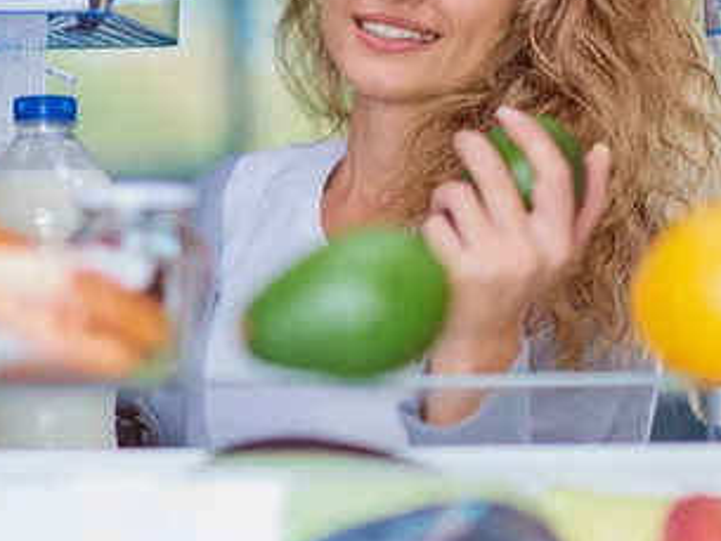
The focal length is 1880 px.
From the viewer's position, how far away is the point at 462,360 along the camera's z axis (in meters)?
1.32

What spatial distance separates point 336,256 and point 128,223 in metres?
0.14

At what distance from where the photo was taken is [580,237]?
124 centimetres

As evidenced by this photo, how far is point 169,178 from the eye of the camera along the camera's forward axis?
374 cm

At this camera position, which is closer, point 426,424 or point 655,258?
point 655,258

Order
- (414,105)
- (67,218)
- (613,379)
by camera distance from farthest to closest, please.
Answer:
(414,105) → (67,218) → (613,379)

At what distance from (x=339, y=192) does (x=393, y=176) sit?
95 millimetres

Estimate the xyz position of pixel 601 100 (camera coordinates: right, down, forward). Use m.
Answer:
(0.25, -0.18, 1.97)

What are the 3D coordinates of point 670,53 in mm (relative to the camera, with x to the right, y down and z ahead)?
(337, -237, 2059)

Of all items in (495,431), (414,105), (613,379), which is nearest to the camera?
(613,379)

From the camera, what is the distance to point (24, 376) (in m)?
0.99

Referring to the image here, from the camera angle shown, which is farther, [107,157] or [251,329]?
[107,157]

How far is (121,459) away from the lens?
1.45m

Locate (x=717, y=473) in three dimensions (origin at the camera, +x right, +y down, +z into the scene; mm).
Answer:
(207, 118, 1108)

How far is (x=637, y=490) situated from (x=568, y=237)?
7.7 inches

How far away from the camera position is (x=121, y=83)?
3586 millimetres

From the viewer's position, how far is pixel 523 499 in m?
1.02

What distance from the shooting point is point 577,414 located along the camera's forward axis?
6.33 ft

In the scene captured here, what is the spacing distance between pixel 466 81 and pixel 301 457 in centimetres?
103

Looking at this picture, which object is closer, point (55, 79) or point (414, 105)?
point (414, 105)

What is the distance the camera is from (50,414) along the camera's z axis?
166 cm

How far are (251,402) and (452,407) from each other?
53 cm

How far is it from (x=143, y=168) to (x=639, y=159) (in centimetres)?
181
